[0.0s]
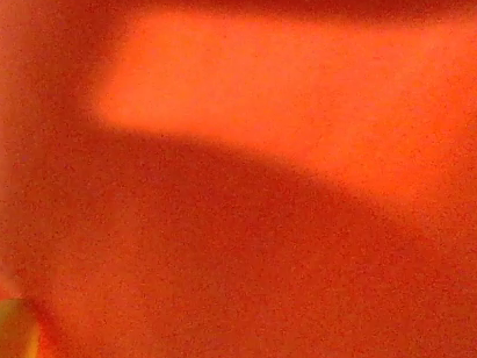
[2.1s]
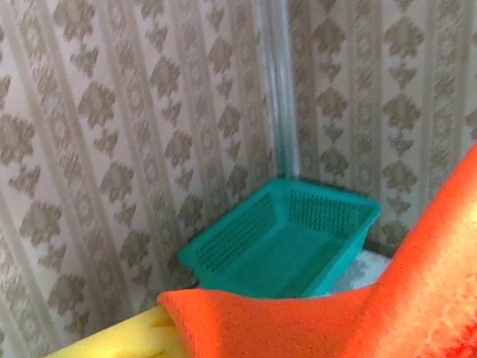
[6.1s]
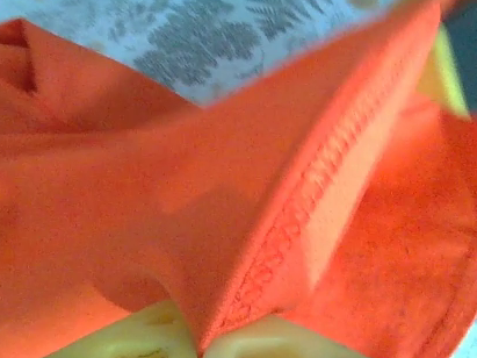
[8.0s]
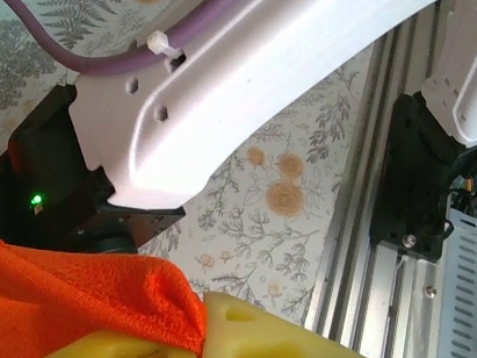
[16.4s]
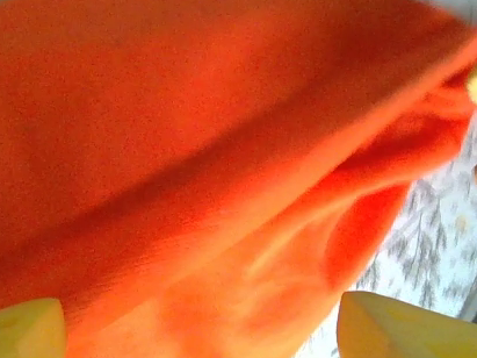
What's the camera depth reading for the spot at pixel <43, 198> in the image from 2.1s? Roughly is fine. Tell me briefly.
64 cm.
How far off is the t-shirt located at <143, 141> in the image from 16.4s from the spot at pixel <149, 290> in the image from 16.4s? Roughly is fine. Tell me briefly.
~7 cm
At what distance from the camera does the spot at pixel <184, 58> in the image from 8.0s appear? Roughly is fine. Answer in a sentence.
The spot at pixel <184, 58> in the image from 8.0s sits about 16 cm away.
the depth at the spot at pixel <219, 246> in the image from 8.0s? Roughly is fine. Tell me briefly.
44 cm, roughly.
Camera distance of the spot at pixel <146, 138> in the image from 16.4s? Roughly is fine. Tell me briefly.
Maybe 19 cm.
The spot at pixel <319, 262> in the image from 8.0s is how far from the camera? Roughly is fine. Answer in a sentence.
I'd say 46 cm.
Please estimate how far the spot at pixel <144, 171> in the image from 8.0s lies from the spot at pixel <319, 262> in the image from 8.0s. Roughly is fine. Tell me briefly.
Roughly 32 cm in a straight line.
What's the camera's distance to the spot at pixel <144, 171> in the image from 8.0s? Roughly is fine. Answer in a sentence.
I'd estimate 18 cm.
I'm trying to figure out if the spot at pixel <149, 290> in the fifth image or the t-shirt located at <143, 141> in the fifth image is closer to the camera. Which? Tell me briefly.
Closer: the spot at pixel <149, 290> in the fifth image
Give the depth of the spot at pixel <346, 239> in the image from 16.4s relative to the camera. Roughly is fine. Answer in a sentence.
I'd say 27 cm.
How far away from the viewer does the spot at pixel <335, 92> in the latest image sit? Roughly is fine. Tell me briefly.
Close to 22 cm.
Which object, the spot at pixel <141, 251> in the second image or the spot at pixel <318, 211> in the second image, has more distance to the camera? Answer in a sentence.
It would be the spot at pixel <318, 211> in the second image.
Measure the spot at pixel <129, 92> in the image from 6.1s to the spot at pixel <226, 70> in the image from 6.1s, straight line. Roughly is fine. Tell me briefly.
Straight line: 12 cm.
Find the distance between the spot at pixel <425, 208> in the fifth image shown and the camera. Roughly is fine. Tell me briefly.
Roughly 32 cm.
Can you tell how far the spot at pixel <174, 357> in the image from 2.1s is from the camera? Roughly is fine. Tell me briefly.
Roughly 7 cm.
